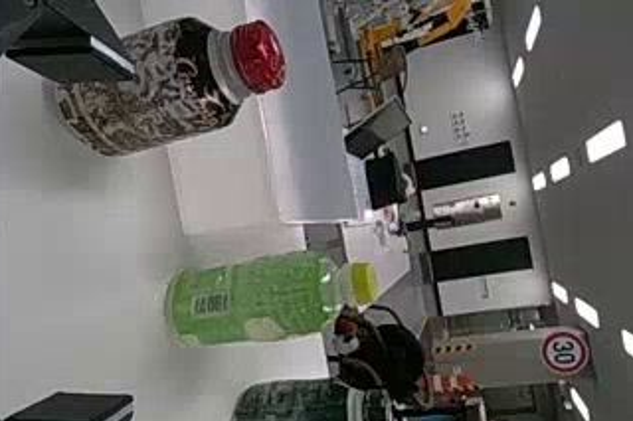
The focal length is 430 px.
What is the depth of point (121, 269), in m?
0.279
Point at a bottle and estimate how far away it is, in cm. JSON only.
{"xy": [204, 66], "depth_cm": 22.5}
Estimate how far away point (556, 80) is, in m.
6.198
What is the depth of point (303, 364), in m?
0.530
